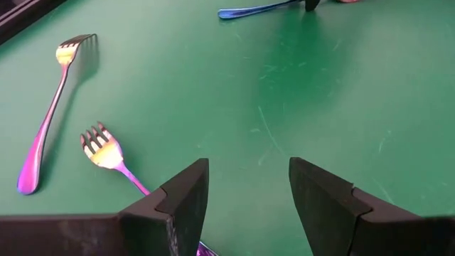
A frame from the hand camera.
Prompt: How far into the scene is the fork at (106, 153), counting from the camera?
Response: 0.190 metres

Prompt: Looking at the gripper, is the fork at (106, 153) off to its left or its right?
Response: left

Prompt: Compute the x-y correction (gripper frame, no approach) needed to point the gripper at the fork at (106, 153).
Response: left: 0.112 metres / down: 0.027 metres

